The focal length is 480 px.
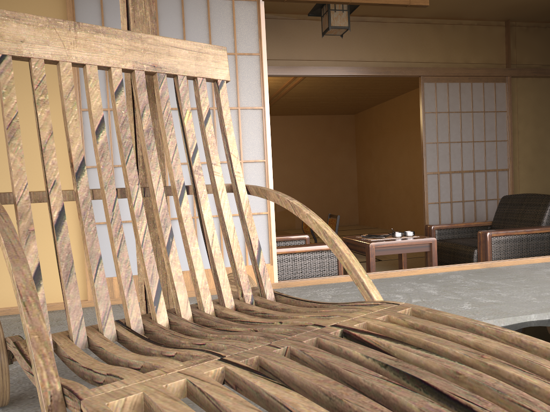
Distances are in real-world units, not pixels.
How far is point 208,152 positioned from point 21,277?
0.65m

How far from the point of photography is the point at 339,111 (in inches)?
399

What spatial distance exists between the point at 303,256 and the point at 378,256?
10.1ft

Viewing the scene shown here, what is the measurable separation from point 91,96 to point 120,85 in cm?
8

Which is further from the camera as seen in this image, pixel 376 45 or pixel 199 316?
pixel 376 45

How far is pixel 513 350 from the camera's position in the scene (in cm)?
70

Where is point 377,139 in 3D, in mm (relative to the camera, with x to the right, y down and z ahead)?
(2080, -1553, 9681)

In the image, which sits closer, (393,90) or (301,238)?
(301,238)

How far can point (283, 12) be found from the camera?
168 inches

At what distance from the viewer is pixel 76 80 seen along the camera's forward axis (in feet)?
7.73

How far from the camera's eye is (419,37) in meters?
4.63

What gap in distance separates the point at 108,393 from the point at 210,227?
25.3 inches

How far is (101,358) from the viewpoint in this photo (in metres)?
0.89

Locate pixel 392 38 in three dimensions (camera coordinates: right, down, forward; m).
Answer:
(1.13, -1.70, 4.57)

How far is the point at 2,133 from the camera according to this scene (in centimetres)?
232

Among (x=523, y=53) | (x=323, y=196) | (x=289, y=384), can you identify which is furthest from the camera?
(x=323, y=196)

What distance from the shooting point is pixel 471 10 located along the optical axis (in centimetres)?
448

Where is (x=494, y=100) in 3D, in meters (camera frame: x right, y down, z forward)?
(2.22, -1.17, 4.80)

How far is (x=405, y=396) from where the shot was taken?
56cm

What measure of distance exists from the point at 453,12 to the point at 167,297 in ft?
13.9

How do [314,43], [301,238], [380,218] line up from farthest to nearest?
[380,218], [314,43], [301,238]

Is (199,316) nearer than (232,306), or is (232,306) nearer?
(199,316)

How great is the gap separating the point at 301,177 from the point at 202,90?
9.28 metres
